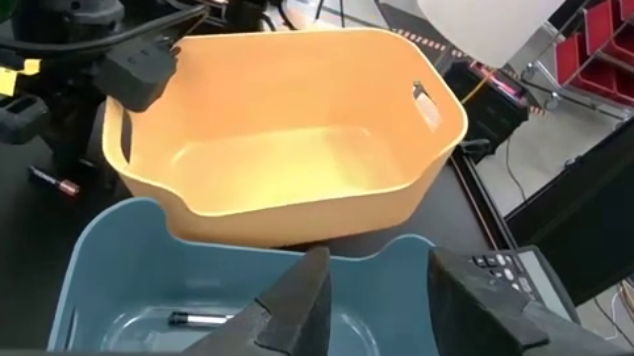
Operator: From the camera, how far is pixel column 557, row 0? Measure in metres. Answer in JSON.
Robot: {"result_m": 0.541}
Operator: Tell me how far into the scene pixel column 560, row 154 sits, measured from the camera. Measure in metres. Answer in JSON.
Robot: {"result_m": 3.380}
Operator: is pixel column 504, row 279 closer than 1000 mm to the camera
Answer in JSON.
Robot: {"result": true}
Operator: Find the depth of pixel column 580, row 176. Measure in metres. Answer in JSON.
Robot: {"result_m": 1.282}
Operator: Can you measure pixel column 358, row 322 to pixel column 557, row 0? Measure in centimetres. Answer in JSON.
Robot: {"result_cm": 47.4}
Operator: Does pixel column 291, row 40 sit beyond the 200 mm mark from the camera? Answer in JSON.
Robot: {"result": true}
